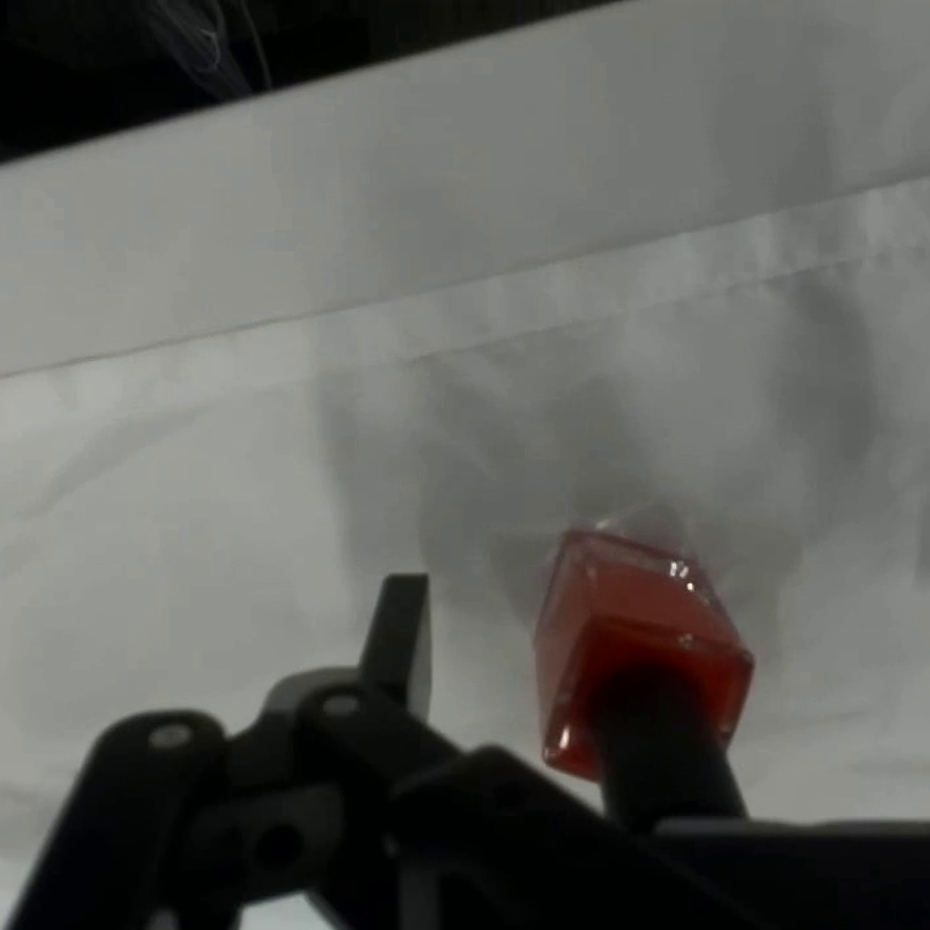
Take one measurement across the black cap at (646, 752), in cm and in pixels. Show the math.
Actual span ≈ 1.6 cm
Endpoints: (600, 762), (716, 738)
Apparent span = √((716 - 600)² + (762 - 738)²) = 118 px
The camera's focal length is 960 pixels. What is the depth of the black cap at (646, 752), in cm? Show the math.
Depth = focal length × actual span / apparent span = 960 × 1.6 / 118 = 13.0 cm
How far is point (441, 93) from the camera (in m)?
0.16
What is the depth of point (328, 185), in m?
0.17
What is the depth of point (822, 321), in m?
0.17
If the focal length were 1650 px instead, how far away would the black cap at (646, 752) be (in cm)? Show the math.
Depth = focal length × actual span / apparent span = 1650 × 1.6 / 118 = 22.4 cm
